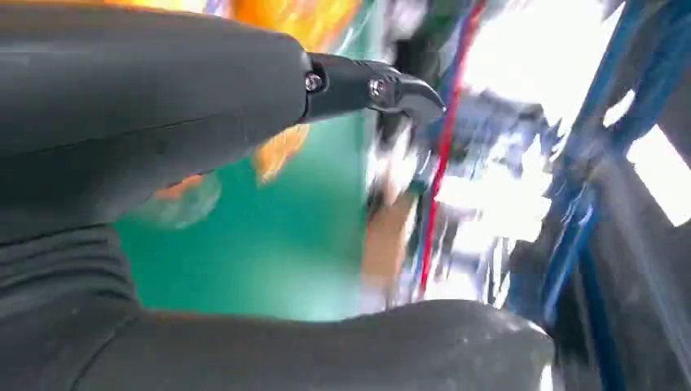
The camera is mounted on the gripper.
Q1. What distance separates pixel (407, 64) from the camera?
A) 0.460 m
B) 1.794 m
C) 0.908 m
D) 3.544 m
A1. C

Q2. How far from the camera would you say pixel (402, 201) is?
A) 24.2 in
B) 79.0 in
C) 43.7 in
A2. C

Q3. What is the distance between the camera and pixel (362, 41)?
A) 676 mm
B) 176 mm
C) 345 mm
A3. A

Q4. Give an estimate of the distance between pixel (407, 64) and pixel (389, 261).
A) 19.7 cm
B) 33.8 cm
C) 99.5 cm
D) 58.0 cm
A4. D

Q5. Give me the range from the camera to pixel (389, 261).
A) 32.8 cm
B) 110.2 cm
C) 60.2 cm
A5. B

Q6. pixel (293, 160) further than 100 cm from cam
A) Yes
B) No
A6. B

